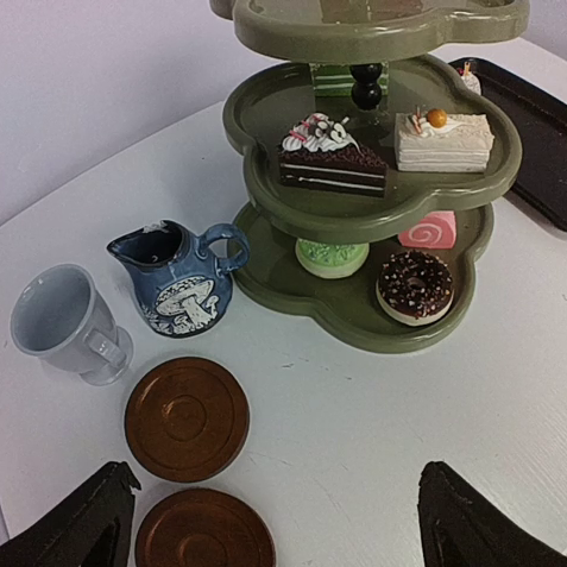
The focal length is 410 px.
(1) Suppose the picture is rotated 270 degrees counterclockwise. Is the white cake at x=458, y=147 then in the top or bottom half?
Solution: bottom
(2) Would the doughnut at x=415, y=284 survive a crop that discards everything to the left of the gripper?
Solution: yes
